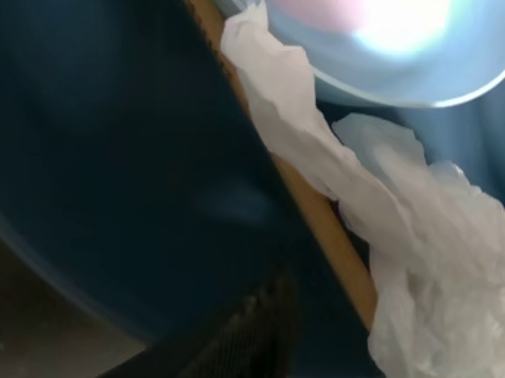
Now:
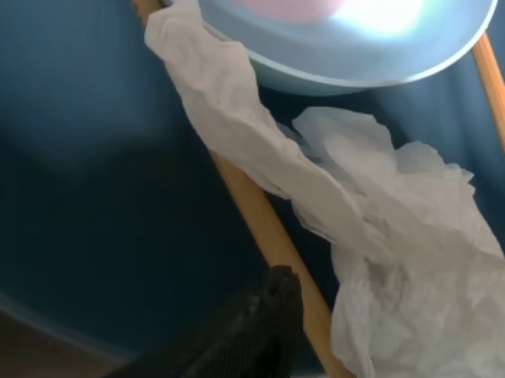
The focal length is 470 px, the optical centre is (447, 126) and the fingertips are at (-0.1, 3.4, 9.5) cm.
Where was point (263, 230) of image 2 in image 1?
[323, 229]
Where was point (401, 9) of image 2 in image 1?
[423, 30]
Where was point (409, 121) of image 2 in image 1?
[429, 135]
